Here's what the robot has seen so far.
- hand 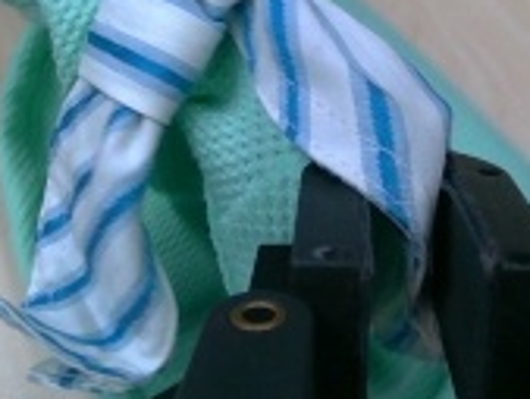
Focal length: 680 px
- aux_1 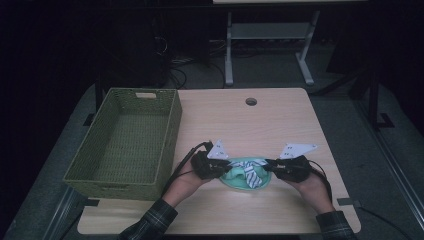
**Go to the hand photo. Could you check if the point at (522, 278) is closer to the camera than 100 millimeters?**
Yes

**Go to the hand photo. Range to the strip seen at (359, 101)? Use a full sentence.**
The strip seen at (359, 101) sits 87 millimeters from the camera.

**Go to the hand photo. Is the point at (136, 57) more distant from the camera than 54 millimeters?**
Yes

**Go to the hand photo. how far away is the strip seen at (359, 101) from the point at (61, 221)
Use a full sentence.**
The direct distance between the point at (61, 221) and the strip seen at (359, 101) works out to 46 millimeters.

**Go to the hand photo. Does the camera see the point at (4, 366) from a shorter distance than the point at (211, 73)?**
No

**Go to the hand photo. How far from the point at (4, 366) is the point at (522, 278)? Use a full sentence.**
The distance of the point at (522, 278) from the point at (4, 366) is about 128 millimeters.

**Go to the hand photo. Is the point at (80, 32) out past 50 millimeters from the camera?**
Yes

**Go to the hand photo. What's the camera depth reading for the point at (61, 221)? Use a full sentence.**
By my estimate, the point at (61, 221) is 101 millimeters from the camera.

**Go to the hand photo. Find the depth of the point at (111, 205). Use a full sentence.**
In camera coordinates, the point at (111, 205) has a depth of 95 millimeters.

